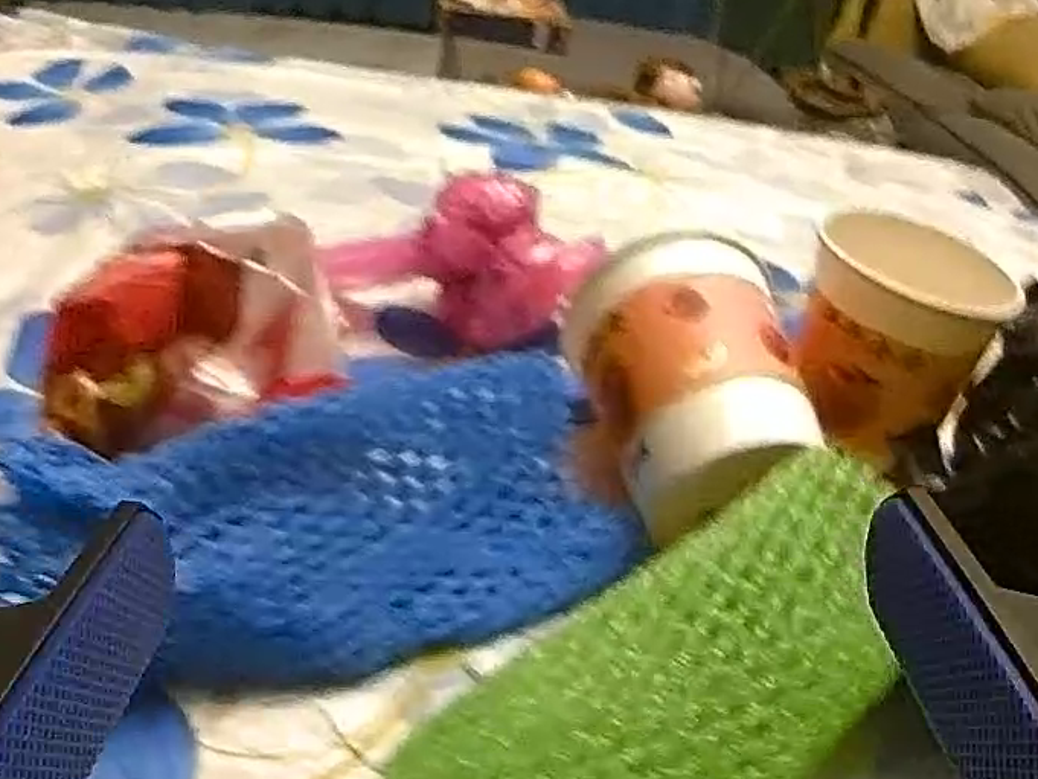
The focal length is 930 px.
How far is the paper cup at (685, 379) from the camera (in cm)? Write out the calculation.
Physical size ≈ 5.8 cm
Opposite edges: (594, 415), (785, 341)
Apparent size = √((785 - 594)² + (415 - 341)²) = 205 px
Depth = focal length × physical size / apparent size = 930 × 5.8 / 205 = 26.3 cm
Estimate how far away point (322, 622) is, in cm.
19.3
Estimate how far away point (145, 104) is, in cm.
49.2
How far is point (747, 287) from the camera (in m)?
0.272
